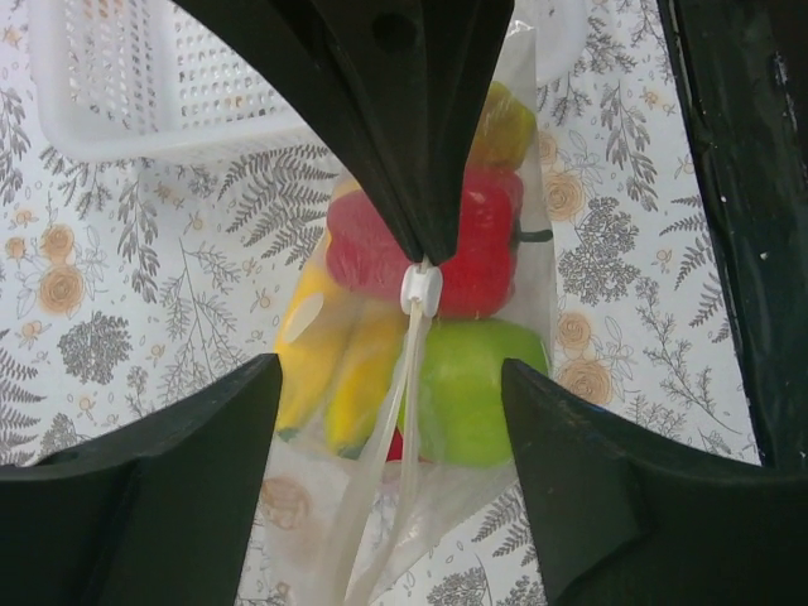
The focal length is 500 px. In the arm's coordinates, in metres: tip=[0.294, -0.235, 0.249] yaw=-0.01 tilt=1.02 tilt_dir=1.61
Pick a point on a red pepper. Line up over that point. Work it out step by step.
Red pepper: pixel (366, 261)
Going straight down, the gripper lands at: (418, 373)
Gap right in the picture ≈ -0.015 m
Gap up in the picture ≈ 0.047 m
Picture right, in the arm's axes = (cos(yaw), sin(yaw)) = (cos(-0.01), sin(-0.01)) = (1.000, -0.010)
Picture up, in the arm's axes = (-sin(yaw), cos(yaw)) = (0.010, 1.000)
Move = gap right · picture right + gap up · picture up = -0.015 · (1.000, -0.010) + 0.047 · (0.010, 1.000) = (-0.015, 0.047) m
Target = tip + move = (0.294, -0.235) + (-0.015, 0.047) = (0.279, -0.188) m
Length of the move = √((-0.015)² + 0.047²) = 0.049 m
Lined up before the move (within 0.02 m)? 0.049 ≥ 0.02, so no
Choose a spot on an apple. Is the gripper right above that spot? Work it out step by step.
Apple: pixel (461, 417)
Going straight down, the gripper lands at: (418, 373)
Gap right in the picture ≈ 0.024 m
Gap up in the picture ≈ -0.020 m
Picture right, in the arm's axes = (cos(yaw), sin(yaw)) = (cos(-0.01), sin(-0.01)) = (1.000, -0.010)
Picture up, in the arm's axes = (-sin(yaw), cos(yaw)) = (0.010, 1.000)
Move = gap right · picture right + gap up · picture up = 0.024 · (1.000, -0.010) + (-0.020) · (0.010, 1.000) = (0.024, -0.020) m
Target = tip + move = (0.294, -0.235) + (0.024, -0.020) = (0.318, -0.255) m
Length of the move = √(0.024² + (-0.020)²) = 0.031 m
Lined up (within 0.02 m)? 0.031 ≥ 0.02, so no
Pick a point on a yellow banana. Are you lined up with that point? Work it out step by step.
Yellow banana: pixel (321, 312)
Going straight down, the gripper lands at: (418, 373)
Gap right in the picture ≈ -0.040 m
Gap up in the picture ≈ 0.028 m
Picture right, in the arm's axes = (cos(yaw), sin(yaw)) = (cos(-0.01), sin(-0.01)) = (1.000, -0.010)
Picture up, in the arm's axes = (-sin(yaw), cos(yaw)) = (0.010, 1.000)
Move = gap right · picture right + gap up · picture up = -0.040 · (1.000, -0.010) + 0.028 · (0.010, 1.000) = (-0.040, 0.028) m
Target = tip + move = (0.294, -0.235) + (-0.040, 0.028) = (0.254, -0.207) m
Length of the move = √((-0.040)² + 0.028²) = 0.049 m
Lined up (within 0.02 m)? 0.049 ≥ 0.02, so no
